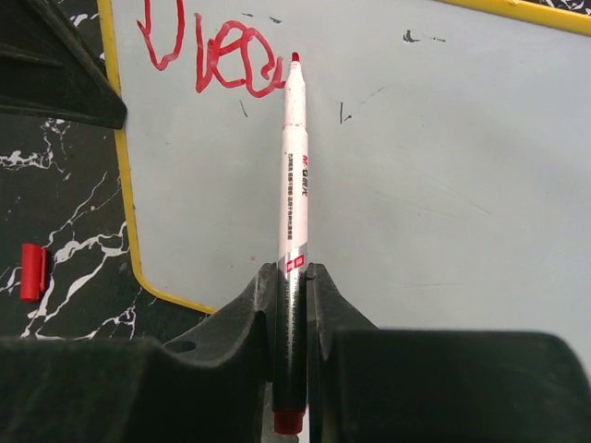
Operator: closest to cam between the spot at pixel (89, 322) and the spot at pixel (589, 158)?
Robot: The spot at pixel (589, 158)
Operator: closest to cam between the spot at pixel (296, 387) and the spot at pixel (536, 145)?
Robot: The spot at pixel (296, 387)
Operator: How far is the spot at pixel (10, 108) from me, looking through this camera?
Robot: 16.9 centimetres
